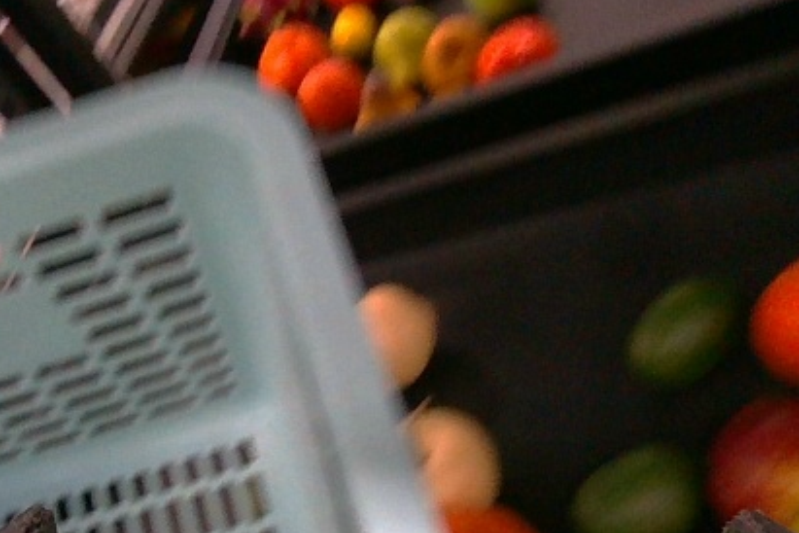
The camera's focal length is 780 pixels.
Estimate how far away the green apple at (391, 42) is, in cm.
96.7
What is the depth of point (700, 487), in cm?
46.3
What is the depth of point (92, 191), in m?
0.231
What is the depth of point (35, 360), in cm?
30.0
